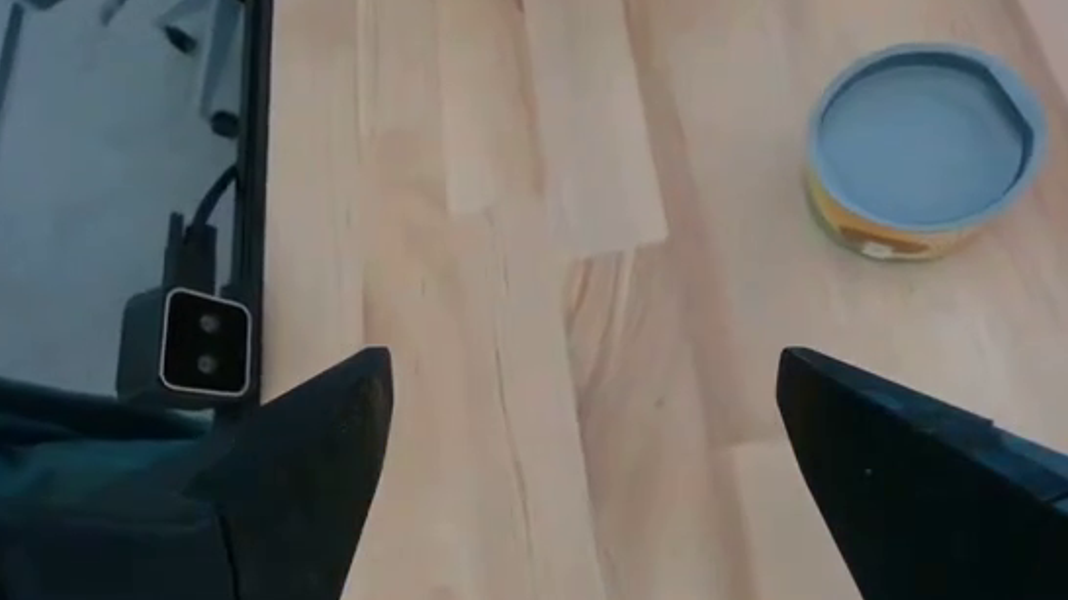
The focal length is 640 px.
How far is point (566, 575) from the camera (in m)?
0.223
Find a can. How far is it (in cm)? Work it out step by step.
Position in the image: (928, 131)
Edge pixels: (926, 43), (926, 258)
Apparent size = 258 - 43 = 215 px
Real size ≈ 6.8 cm
Distance = focal length · real size / apparent size = 640 · 6.8 / 215 = 20.2 cm
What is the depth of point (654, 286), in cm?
24.2
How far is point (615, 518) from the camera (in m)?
0.223
